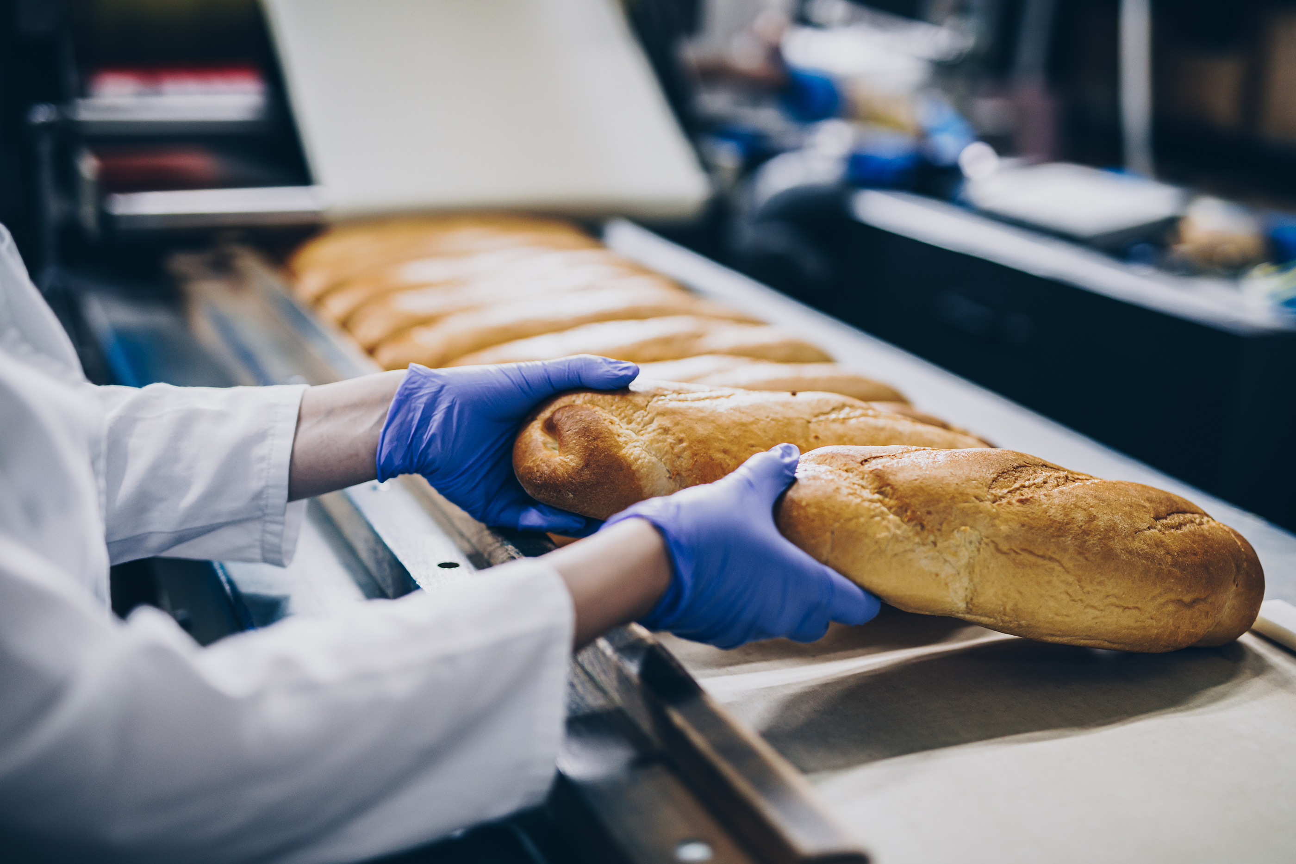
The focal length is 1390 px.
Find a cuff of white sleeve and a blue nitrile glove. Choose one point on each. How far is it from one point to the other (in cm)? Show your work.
Cuff of white sleeve: pixel (277, 478), depth ~ 96.3 cm
Blue nitrile glove: pixel (743, 564), depth ~ 80.1 cm
Difference across the image ~ 31.4 cm
Depth difference = 96.3 - 80.1 = 16.2 cm
Distance = sqrt(difference across the image**2 + depth difference**2) = sqrt(31.4**2 + 16.2**2) = 35.3 cm
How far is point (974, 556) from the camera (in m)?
0.85
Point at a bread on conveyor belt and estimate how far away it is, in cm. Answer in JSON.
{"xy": [1024, 544], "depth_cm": 86.0}
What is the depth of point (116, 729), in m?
0.67
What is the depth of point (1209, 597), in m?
0.88
